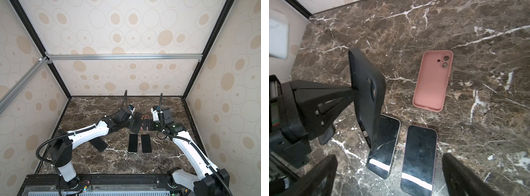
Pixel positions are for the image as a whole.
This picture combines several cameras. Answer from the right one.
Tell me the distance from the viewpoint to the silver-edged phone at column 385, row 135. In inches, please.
~11.8 inches
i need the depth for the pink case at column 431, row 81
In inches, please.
~11.6 inches
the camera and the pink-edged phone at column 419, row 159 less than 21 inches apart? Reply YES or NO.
YES
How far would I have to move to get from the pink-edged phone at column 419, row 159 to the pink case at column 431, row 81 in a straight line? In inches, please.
~7.2 inches
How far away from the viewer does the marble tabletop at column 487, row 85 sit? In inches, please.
~10.3 inches
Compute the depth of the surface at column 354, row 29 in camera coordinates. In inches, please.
~17.3 inches
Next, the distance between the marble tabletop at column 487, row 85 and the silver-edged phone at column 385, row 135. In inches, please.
~10.4 inches
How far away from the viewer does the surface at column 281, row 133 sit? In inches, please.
~3.3 inches
